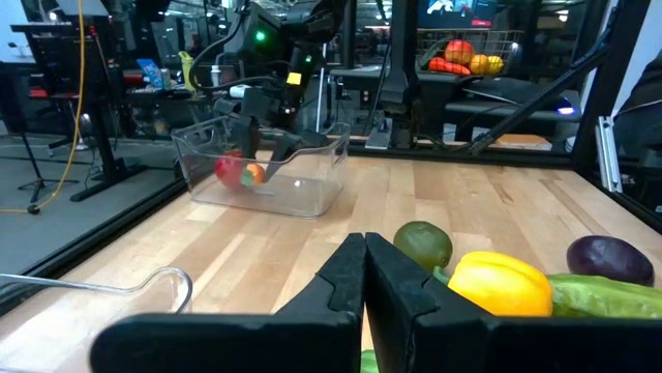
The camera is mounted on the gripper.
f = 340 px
Q: Does 0.09 meters of forward motion undershoot the green avocado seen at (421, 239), in terms of where the gripper's fingertips end up?
A) Yes
B) No
A: A) Yes
Q: Find the pepper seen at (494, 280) in the image. Is the eggplant to the right or left of it?
A) right
B) left
A: A) right
Q: Tell me: does a rightward step of the gripper take it toward the green avocado?
A) Yes
B) No
A: A) Yes
Q: Gripper should close in on the pepper. Down or up in the image?
A) up
B) down
A: B) down
